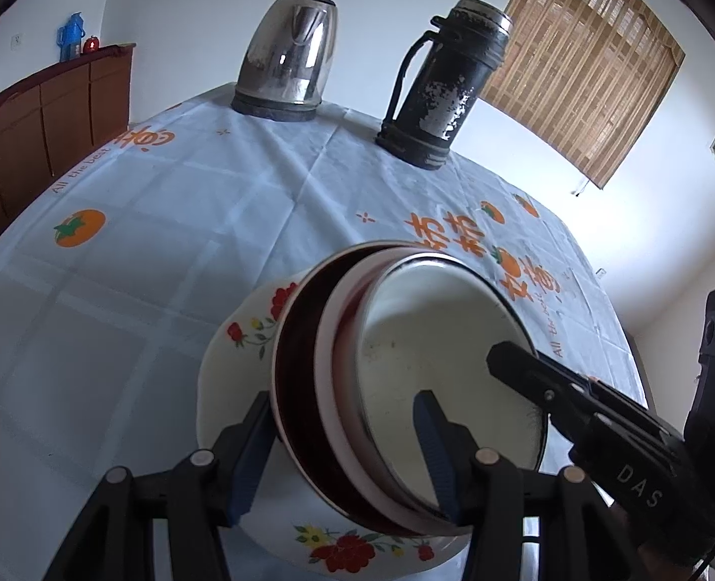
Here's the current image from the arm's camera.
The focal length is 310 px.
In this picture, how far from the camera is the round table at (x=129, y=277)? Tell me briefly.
The round table at (x=129, y=277) sits about 18.1 cm away.

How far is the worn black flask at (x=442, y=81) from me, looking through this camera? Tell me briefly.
The depth is 38.9 cm.

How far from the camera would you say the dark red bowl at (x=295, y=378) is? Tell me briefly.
Looks like 9.6 cm.

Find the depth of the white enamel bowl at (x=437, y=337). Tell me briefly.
Roughly 15.3 cm from the viewpoint.

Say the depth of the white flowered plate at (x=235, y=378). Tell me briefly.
Estimated at 13.0 cm.

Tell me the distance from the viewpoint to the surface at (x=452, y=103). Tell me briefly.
Roughly 40.9 cm.

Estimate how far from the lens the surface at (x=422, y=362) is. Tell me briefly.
Estimated at 15.2 cm.

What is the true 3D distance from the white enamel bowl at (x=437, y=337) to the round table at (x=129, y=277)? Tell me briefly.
It's about 21.3 cm.

